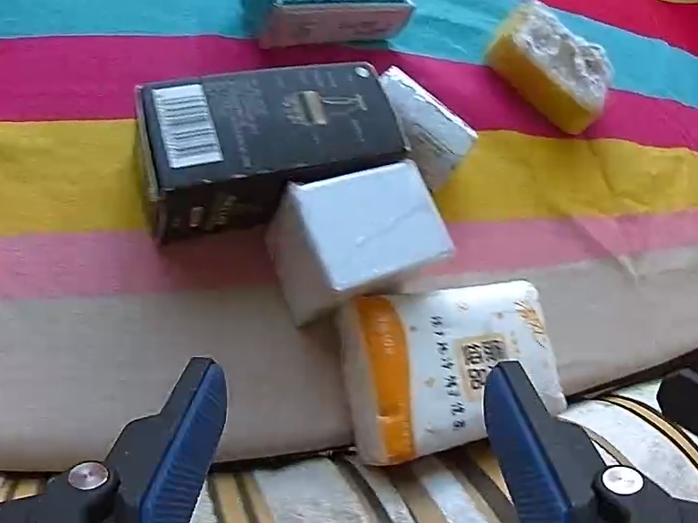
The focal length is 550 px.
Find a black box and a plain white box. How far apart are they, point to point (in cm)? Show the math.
Black box: at (220, 142), depth ~ 15.4 cm
Plain white box: at (349, 234), depth ~ 15.6 cm
Offset in the image plane ~ 4.6 cm
Depth offset = 15.6 - 15.4 = 0.2 cm
Straight-line distance = sqrt(offset in the image plane**2 + depth offset**2) = sqrt(4.6**2 + 0.2**2) = 4.6 cm
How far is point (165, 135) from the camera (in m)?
0.149
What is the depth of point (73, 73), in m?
0.188
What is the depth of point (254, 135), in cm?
15.9
